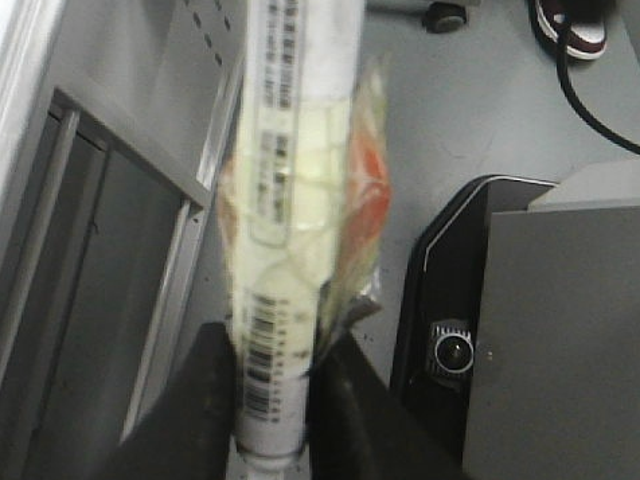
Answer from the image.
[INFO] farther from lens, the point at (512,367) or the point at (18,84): The point at (512,367).
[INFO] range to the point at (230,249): 9.9 cm.
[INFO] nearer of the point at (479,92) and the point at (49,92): The point at (49,92).
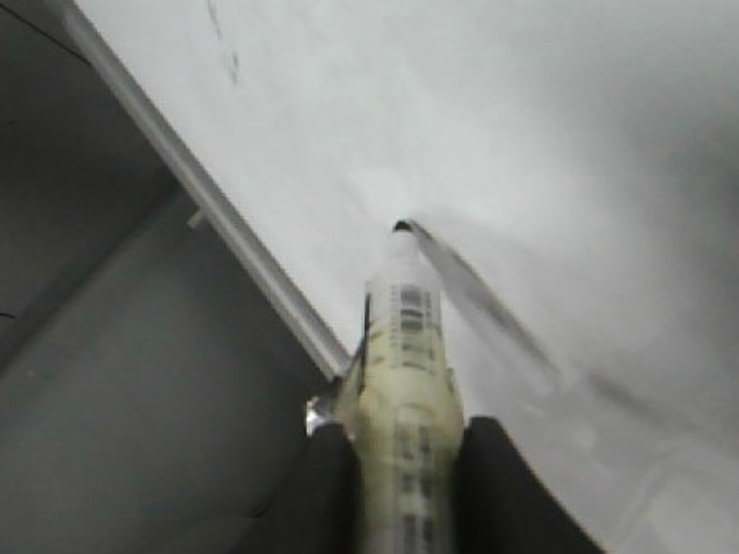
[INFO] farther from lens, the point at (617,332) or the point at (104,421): The point at (104,421).
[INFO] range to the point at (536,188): 13.5 cm.
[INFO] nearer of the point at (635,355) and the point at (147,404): The point at (635,355).
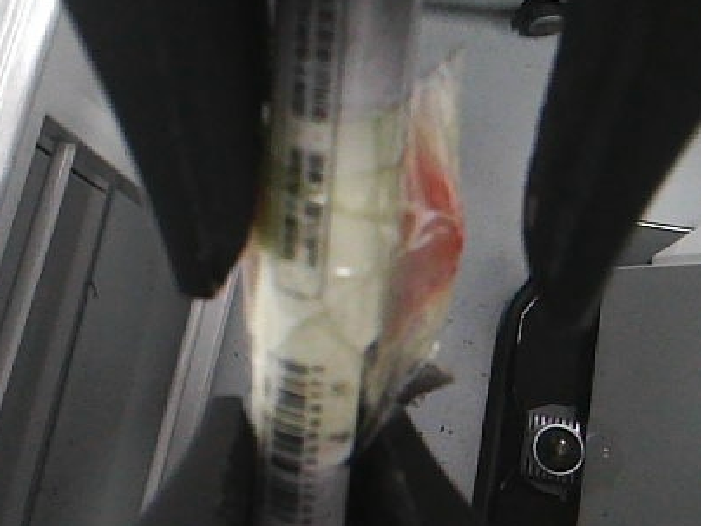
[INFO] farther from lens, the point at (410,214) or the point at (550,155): The point at (410,214).
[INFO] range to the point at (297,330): 9.3 cm.
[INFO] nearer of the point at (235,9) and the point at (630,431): The point at (235,9).
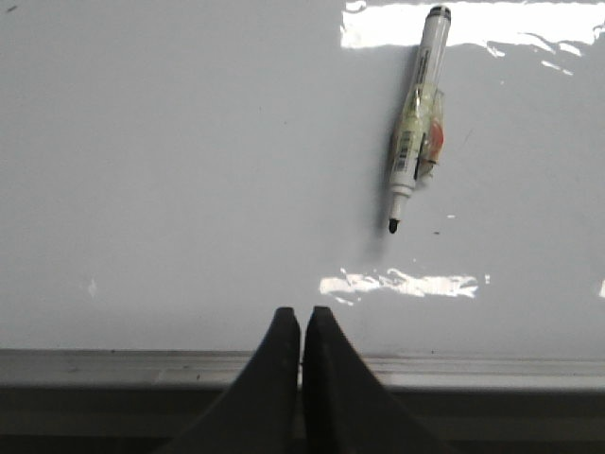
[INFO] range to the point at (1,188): 26.6 cm.
